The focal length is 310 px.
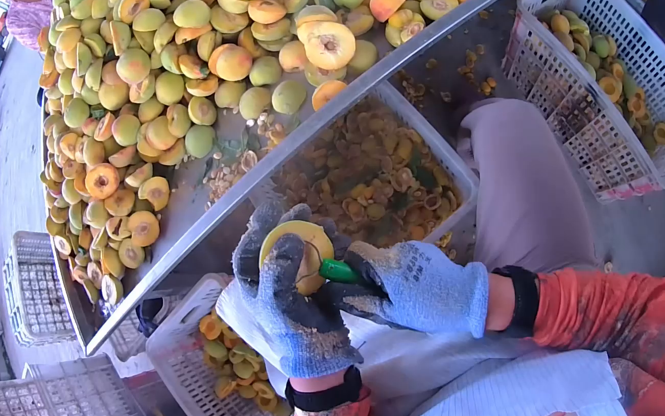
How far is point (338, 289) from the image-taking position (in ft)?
0.819

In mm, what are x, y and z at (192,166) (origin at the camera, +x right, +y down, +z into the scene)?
(-255, -75, 527)

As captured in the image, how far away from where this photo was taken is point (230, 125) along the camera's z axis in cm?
51.0

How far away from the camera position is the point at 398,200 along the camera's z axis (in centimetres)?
60.6

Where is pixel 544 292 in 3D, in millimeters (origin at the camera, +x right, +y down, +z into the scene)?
(170, 69, 203)

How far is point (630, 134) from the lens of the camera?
0.394m

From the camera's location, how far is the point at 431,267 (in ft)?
0.778

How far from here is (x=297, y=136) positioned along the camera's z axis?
41.5 centimetres

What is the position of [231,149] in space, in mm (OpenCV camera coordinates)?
(-169, -97, 499)

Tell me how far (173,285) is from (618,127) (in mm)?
1053

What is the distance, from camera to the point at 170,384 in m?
0.674

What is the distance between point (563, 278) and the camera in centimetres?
20.4

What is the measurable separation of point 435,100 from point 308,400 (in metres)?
0.815

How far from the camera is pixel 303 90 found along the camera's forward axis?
0.467m

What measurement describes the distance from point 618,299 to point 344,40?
0.442m
